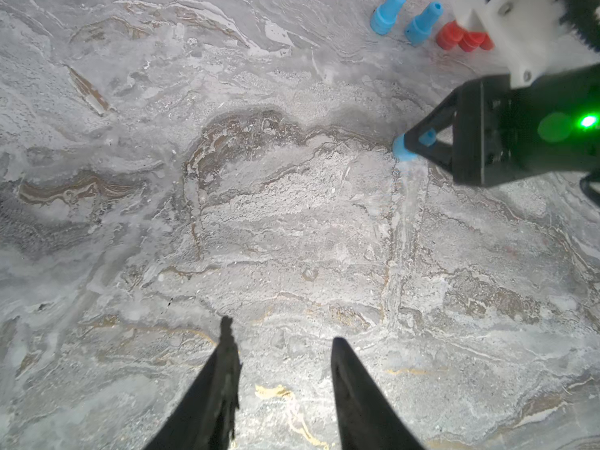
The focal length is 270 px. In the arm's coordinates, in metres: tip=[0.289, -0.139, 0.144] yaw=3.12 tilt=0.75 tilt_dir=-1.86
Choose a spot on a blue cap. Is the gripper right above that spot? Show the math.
Blue cap: at (419, 28)
Spot straight below the gripper: (245, 309)
Offset right in the picture ≈ 0.190 m
Offset up in the picture ≈ 0.284 m
Picture right, in the arm's axes = (cos(yaw), sin(yaw)) = (cos(3.12), sin(3.12)) = (-1.000, 0.022)
Picture up, in the arm's axes = (-sin(yaw), cos(yaw)) = (-0.022, -1.000)
Move = offset right × picture right + offset up × picture up = 0.190 × (-1.000, 0.022) + 0.284 × (-0.022, -1.000) = (-0.196, -0.280) m
New position = tip + move = (0.289, -0.139) + (-0.196, -0.280) = (0.093, -0.419) m
Distance to move = √((-0.196)² + (-0.280)²) = 0.342 m
Lined up (within 0.02 m)? 0.342 ≥ 0.02, so no
